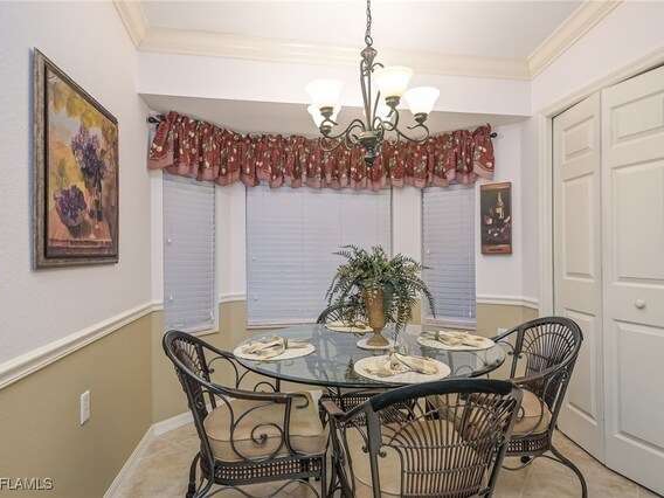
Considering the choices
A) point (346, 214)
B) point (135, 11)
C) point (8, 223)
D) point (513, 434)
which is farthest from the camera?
point (346, 214)

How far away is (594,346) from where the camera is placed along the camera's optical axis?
2152 millimetres

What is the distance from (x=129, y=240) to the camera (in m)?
2.23

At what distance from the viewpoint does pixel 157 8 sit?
215cm

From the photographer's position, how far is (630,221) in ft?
6.30

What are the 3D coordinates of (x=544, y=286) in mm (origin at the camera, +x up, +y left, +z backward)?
(-277, -1547, -2575)

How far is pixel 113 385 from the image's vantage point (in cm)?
195

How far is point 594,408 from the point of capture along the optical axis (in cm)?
216

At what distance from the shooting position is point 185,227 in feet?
9.44

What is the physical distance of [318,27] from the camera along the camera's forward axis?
2285 millimetres

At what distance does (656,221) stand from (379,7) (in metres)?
1.90

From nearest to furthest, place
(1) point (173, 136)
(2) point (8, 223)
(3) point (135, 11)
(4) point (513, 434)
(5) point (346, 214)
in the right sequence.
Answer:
(2) point (8, 223)
(4) point (513, 434)
(3) point (135, 11)
(1) point (173, 136)
(5) point (346, 214)

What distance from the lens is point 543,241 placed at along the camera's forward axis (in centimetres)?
259

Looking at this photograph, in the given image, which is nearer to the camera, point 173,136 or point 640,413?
point 640,413

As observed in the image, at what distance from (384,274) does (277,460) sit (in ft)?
3.08

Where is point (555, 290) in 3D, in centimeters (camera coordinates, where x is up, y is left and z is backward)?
(-30, -161, -253)

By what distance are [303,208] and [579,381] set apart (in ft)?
8.14

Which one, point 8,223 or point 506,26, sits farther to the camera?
point 506,26

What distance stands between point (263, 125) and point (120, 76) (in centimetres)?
107

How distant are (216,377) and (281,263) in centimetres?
109

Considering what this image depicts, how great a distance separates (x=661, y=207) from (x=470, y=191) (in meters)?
1.50

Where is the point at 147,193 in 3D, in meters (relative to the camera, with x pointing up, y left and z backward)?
(0.39, 1.28, -2.58)

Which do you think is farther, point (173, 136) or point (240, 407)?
point (173, 136)
